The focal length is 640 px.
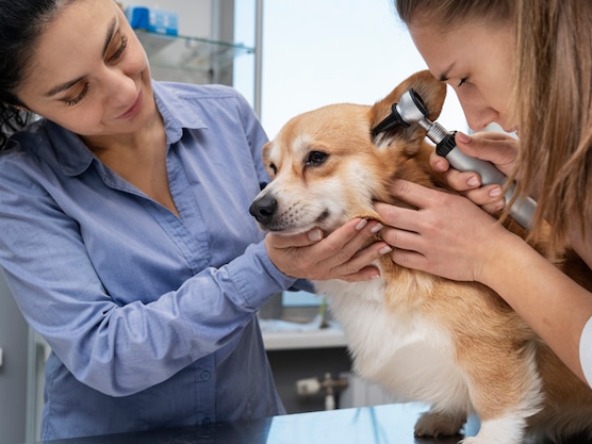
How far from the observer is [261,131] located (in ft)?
4.59

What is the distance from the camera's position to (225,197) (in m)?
1.23

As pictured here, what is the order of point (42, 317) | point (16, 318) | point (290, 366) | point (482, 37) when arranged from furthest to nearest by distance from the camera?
1. point (290, 366)
2. point (16, 318)
3. point (42, 317)
4. point (482, 37)

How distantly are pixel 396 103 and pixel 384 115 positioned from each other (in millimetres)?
81

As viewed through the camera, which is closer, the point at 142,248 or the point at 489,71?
the point at 489,71

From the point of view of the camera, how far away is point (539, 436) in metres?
1.06

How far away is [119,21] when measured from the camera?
1.05m

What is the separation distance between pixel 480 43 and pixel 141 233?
65 centimetres

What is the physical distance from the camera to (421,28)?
2.79 feet

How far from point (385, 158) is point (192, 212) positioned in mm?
366

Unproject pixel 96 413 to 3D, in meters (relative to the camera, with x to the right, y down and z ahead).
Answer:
(-0.35, 0.34, 1.14)

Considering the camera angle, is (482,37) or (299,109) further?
(299,109)

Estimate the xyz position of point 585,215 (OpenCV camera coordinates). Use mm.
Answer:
(312, -7, 691)

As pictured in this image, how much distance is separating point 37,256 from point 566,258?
85cm

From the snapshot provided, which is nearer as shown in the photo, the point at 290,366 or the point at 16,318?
the point at 16,318

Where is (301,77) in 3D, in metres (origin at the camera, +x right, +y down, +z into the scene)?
(0.02, -0.59, 2.62)

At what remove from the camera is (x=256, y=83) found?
91.5 inches

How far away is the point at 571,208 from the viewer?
2.22ft

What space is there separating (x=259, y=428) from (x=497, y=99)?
26.1 inches

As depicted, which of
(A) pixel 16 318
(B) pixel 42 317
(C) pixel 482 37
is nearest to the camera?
(C) pixel 482 37

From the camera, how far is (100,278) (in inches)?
43.1

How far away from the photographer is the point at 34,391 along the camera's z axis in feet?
6.72

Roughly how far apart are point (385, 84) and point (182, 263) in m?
1.84
